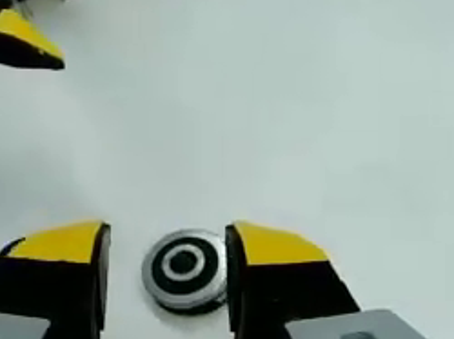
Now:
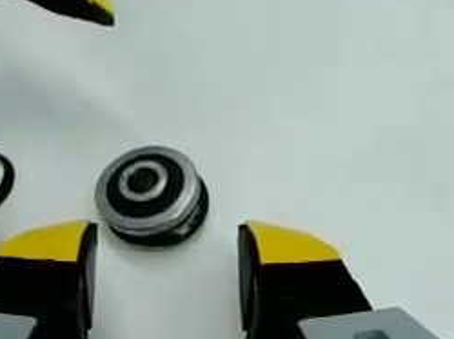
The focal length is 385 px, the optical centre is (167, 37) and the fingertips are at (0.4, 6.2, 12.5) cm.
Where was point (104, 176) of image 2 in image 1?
[150, 255]
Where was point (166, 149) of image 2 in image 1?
[196, 230]
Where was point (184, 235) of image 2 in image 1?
[217, 304]
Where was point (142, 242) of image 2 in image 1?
[183, 312]
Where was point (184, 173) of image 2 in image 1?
[216, 250]
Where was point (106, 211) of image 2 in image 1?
[149, 284]
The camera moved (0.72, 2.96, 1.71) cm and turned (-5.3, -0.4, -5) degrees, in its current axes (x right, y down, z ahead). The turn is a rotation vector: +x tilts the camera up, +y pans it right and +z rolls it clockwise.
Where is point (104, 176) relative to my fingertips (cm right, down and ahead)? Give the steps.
Match in image 1: (150, 255)
Lens distortion: too large to triangulate
Estimated depth ≈ 14.9 cm
Right of the camera ≈ -2.6 cm
Down from the camera ≈ 5.7 cm
Offset = (right, down, depth) - fingertips = (-2.6, 5.7, 14.9) - (0.4, 6.2, 12.5) = (-3.0, -0.5, 2.4) cm
Would closing now pinch that exact spot? no
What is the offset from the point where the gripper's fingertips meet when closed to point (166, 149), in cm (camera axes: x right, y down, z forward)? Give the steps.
Match in image 1: (196, 230)
Lens distortion: too large to triangulate
Estimated depth ≈ 15.4 cm
Right of the camera = (x - centre x) × depth / focal length = (166 - 167) × 15.4 / 385 = 0.0 cm
Down from the camera = (y - centre y) × depth / focal length = (149 - 37) × 15.4 / 385 = 4.5 cm
Offset = (right, down, depth) - fingertips = (0.0, 4.5, 15.4) - (0.4, 6.2, 12.5) = (-0.4, -1.7, 2.9) cm
Would closing now pinch that exact spot? no
